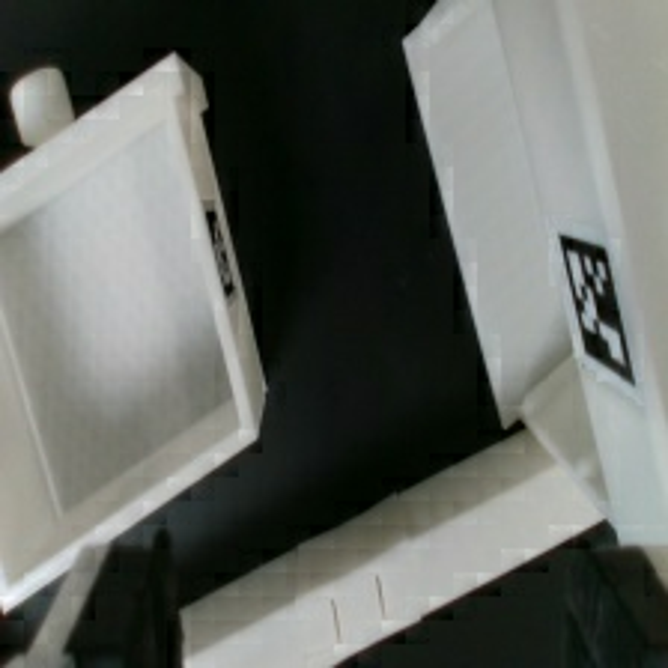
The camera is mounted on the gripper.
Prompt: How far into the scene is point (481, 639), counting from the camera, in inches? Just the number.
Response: 9.4

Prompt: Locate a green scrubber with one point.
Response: Not in this picture

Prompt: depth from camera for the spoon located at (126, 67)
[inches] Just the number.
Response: Not in this picture

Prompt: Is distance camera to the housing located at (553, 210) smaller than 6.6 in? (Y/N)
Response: Y

